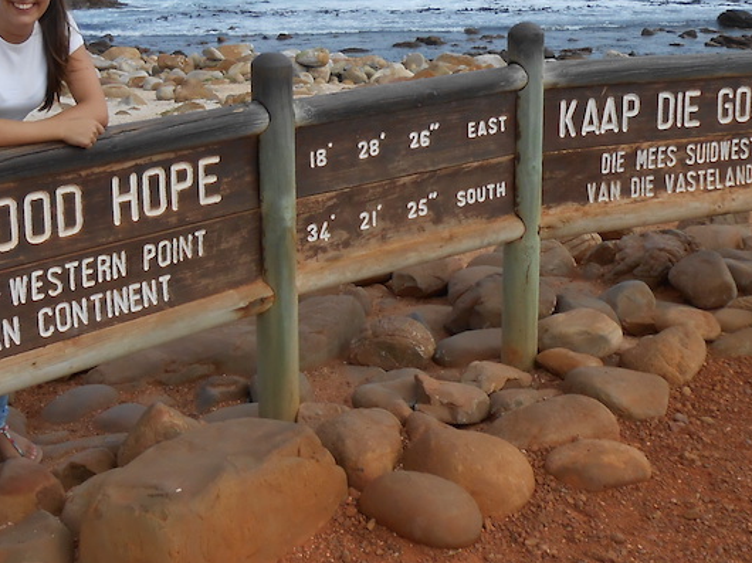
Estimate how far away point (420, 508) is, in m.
3.275
